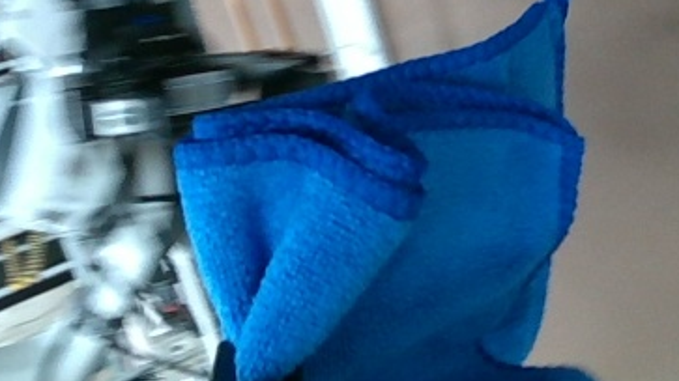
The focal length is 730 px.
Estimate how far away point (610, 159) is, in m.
0.605
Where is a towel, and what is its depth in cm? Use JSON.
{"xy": [380, 217], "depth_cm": 13.2}
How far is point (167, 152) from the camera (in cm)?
30.4
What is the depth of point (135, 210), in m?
0.323
